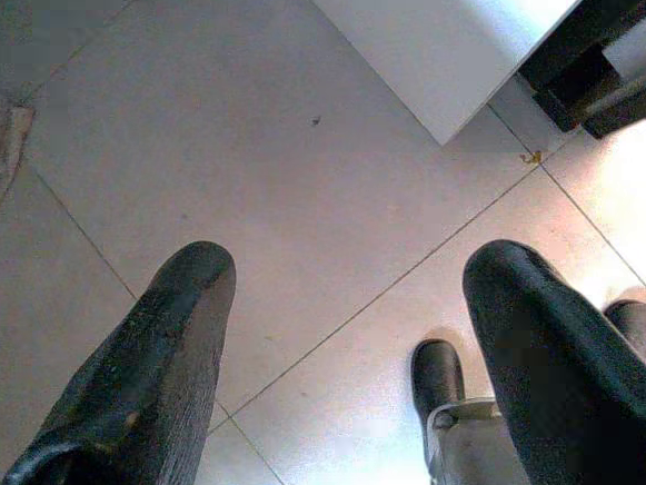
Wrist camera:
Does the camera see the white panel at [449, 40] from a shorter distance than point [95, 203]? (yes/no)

yes

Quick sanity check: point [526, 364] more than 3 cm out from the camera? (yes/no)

yes

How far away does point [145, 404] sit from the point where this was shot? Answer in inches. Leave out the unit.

2.2

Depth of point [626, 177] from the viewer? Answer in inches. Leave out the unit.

23.3

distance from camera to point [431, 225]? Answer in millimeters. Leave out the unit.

612

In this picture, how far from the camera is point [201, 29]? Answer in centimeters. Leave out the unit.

65.8

